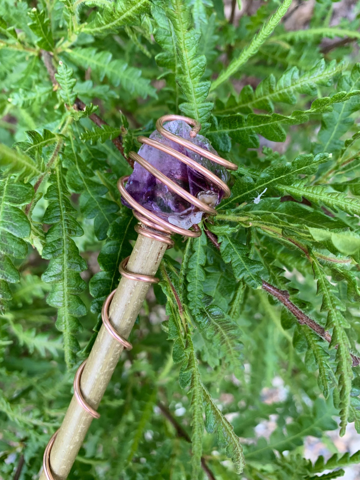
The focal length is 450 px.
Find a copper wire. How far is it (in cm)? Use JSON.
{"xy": [152, 230], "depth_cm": 16.3}
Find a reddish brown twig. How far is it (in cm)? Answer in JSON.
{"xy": [81, 104], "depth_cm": 22.0}
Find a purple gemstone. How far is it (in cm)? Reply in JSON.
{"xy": [179, 175], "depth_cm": 16.0}
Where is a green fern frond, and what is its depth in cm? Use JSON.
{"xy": [64, 263], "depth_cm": 17.4}
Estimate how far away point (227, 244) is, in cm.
17.6
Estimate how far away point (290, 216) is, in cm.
18.1
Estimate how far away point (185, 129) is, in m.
0.163
